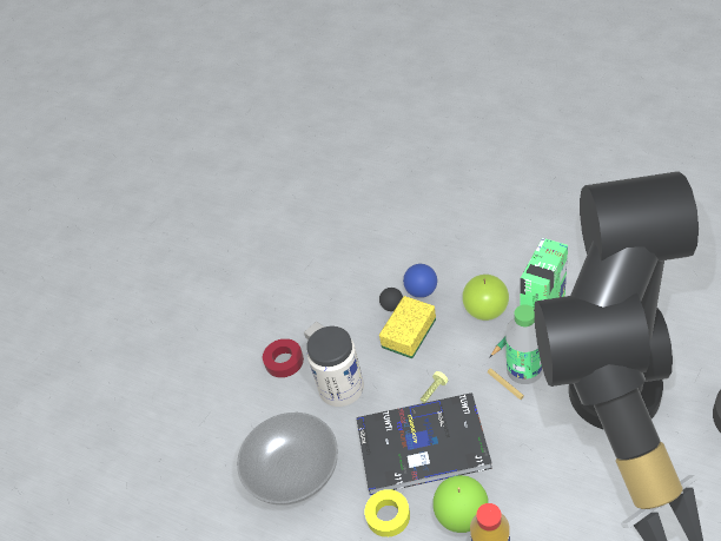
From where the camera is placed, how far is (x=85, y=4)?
221.3 cm

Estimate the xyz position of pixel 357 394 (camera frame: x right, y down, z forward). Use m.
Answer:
(-0.004, 0.187, 1.294)

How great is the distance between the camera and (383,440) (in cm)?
123.6

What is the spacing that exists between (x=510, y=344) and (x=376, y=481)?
0.272m

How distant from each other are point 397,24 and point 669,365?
3.759ft

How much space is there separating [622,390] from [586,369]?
47 millimetres

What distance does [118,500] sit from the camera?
4.115 ft

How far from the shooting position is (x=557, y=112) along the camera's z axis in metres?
1.687

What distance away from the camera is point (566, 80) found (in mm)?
1750

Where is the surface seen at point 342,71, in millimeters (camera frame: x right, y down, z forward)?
(-39, -434, 1876)

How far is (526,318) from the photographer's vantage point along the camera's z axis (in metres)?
1.189

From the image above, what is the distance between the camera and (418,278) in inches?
54.39

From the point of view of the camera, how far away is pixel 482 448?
47.35 inches

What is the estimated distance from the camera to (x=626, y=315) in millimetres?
936

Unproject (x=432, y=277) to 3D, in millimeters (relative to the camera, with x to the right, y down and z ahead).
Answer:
(118, 11, 1389)
